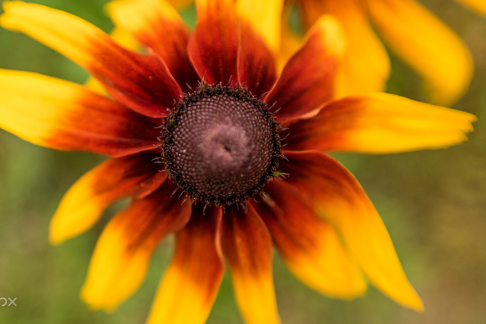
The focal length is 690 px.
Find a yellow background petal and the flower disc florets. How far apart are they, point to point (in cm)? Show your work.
Yellow background petal: pixel (417, 37), depth ≈ 12.6 cm
Flower disc florets: pixel (221, 144), depth ≈ 9.5 cm
Gap across the image ≈ 4.1 cm
Depth gap = 12.6 − 9.5 = 3.1 cm
Total distance = √(gap across the image² + depth gap²) = √(4.1² + 3.1²) = 5.1 cm
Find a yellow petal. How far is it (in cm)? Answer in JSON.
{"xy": [50, 109], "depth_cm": 10.4}
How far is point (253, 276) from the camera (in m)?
0.113
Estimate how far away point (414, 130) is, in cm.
10.5
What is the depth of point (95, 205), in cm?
10.7
